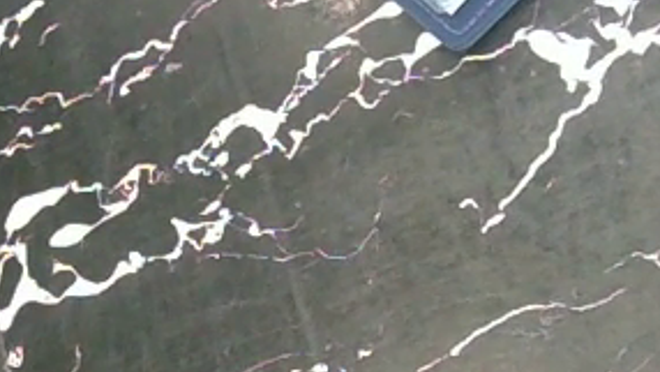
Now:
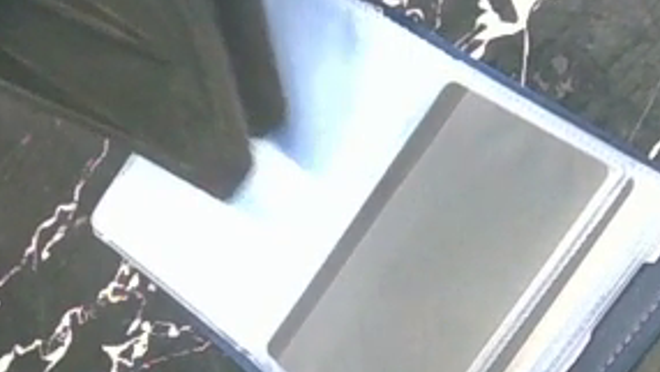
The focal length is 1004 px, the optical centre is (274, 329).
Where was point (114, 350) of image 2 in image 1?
[183, 226]
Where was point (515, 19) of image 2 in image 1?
out of view
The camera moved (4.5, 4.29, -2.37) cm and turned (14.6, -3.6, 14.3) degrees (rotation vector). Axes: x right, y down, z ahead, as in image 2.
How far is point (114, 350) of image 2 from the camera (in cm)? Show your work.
Same point in image 1: (183, 226)
Lens distortion: small
Without the rotation = (183, 226) rotated by (-14.6, 3.6, -14.3) degrees = (255, 499)
Parallax in y = 499 − 350 = 149 px
Pixels from centre = 499 − 329 = 170 px
Depth = (focal length × move down − pixels from centre × move ahead) ÷ parallax = (1004 × 4.29 − 170 × (-2.37)) ÷ 149 = (4307.16 − (-402.9)) ÷ 149 = 4710.06 ÷ 149 = 31.6 cm
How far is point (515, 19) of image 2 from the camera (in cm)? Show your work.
Same point in image 1: out of view, so can't triangulate
Estimated depth ≈ 26.0 cm
